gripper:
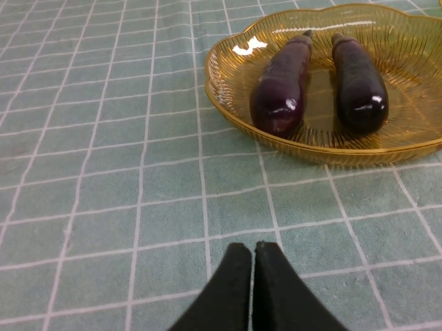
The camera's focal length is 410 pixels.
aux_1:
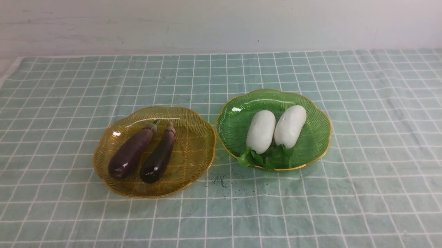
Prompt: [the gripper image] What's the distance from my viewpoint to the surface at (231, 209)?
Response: 29.6 cm

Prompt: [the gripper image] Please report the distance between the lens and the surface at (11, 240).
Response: 29.9 cm

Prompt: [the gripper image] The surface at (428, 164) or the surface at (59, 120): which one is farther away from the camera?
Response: The surface at (59, 120)

